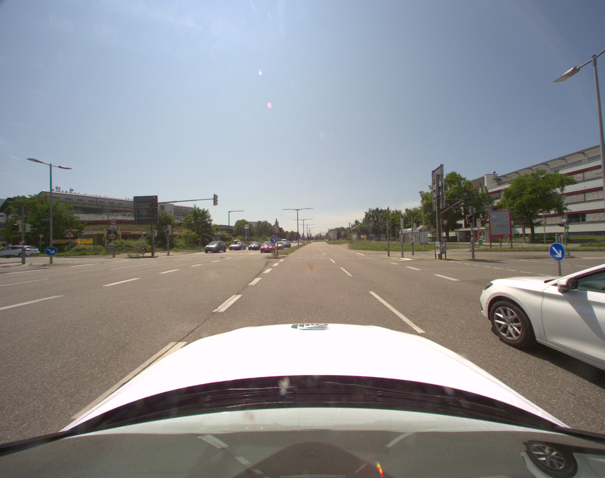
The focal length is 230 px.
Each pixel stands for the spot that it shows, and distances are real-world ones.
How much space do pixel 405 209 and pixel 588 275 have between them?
71.9m

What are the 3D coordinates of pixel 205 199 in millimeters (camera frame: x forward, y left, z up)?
(24275, 10849, 4036)

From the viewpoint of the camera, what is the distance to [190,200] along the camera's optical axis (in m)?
24.4

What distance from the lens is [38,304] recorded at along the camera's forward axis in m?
5.60

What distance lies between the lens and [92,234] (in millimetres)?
54076

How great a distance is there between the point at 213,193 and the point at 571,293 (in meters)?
25.7

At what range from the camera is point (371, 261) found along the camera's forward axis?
16.4m

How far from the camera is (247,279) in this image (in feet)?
29.7

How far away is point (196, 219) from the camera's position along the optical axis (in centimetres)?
4992

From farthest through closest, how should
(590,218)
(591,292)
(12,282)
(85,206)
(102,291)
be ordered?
(85,206), (590,218), (12,282), (102,291), (591,292)

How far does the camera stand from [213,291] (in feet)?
22.8

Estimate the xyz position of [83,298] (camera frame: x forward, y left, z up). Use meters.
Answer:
(6.32, 6.23, -1.67)

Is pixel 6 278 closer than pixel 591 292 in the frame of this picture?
No

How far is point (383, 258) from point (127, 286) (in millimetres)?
16052

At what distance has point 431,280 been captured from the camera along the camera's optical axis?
8.37 meters

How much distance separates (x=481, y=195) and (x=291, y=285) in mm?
58310

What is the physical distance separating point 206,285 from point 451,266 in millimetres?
12157

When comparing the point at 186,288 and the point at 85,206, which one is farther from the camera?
the point at 85,206

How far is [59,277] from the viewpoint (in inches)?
403

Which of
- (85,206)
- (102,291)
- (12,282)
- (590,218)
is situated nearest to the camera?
(102,291)

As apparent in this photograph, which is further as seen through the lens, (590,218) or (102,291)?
(590,218)

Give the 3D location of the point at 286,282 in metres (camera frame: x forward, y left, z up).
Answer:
(8.36, 0.74, -1.62)

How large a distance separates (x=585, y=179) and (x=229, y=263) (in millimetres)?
53110
